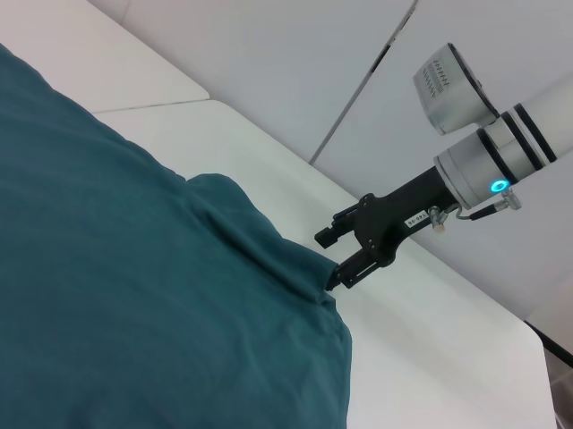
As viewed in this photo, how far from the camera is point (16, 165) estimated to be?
1.436 feet

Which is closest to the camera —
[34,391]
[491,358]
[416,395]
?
[34,391]

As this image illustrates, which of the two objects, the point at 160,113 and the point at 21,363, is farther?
the point at 160,113

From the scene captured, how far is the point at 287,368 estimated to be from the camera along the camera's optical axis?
1.345 ft

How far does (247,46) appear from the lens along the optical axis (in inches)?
32.04

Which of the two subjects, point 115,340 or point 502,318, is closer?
point 115,340

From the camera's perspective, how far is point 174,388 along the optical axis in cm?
33.9

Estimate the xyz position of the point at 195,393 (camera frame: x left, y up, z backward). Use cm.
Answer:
(5.3, -11.1, -34.5)

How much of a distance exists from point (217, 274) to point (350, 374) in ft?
0.45

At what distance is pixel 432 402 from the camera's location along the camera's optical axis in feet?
1.59

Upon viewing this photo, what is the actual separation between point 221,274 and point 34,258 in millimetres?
151

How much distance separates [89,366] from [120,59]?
544mm

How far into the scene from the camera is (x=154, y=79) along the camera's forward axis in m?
0.76

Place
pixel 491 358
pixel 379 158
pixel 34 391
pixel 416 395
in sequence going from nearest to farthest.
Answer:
pixel 34 391
pixel 416 395
pixel 491 358
pixel 379 158

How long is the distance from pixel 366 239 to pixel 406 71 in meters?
0.33

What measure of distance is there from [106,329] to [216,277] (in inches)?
4.87

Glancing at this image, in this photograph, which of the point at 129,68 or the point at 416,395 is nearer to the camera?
the point at 416,395

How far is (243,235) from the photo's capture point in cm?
51.4

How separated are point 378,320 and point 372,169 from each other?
0.30m

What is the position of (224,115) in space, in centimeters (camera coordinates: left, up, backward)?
(8.2, 14.8, -79.5)

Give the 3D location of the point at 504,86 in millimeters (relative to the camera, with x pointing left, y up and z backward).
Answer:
(-286, 168, -703)

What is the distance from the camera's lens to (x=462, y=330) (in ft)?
2.09

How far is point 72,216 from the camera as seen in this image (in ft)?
1.38
